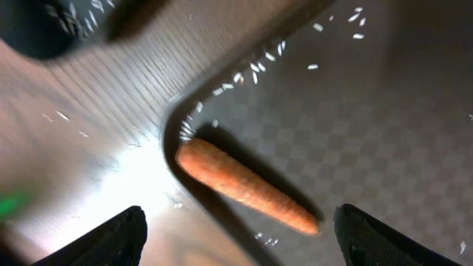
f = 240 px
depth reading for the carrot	17 cm
